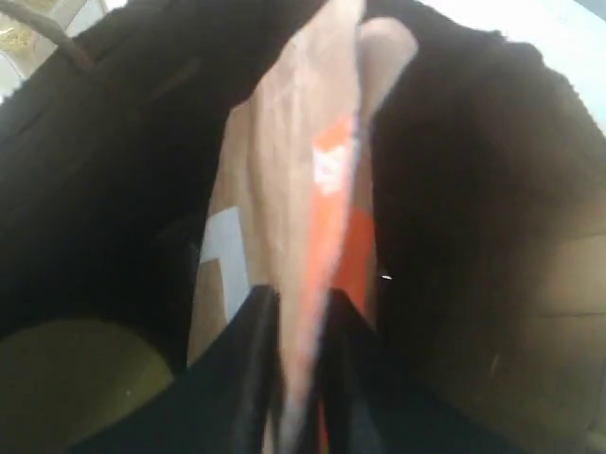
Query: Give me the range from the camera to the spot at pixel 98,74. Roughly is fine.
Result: 146 millimetres
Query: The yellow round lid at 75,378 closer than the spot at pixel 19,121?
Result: no
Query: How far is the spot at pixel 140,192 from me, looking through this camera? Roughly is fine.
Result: 214 millimetres
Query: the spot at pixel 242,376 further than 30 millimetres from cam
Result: yes
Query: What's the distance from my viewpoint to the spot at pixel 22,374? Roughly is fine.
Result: 198 millimetres
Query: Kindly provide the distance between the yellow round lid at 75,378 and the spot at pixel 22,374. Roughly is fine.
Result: 21 millimetres
